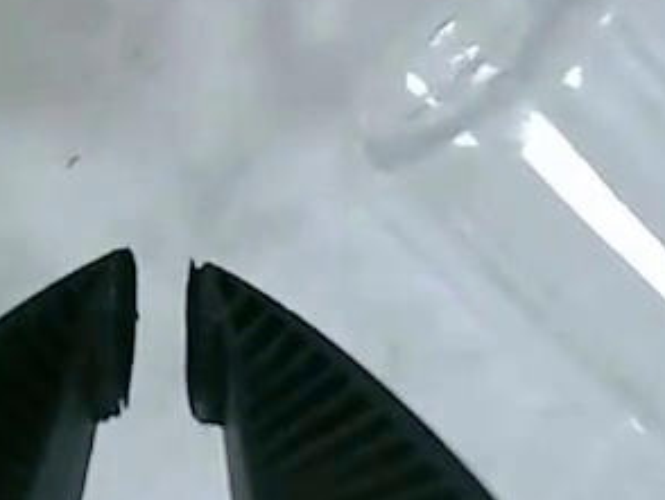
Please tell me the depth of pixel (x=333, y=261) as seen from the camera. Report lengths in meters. 0.166m
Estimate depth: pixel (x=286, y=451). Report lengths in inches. 4.1in
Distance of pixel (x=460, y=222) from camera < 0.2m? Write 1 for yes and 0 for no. 1
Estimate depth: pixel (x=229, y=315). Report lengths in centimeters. 12.4cm
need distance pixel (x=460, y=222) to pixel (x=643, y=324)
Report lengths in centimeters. 3.7cm
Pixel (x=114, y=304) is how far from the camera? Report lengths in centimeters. 12.4cm
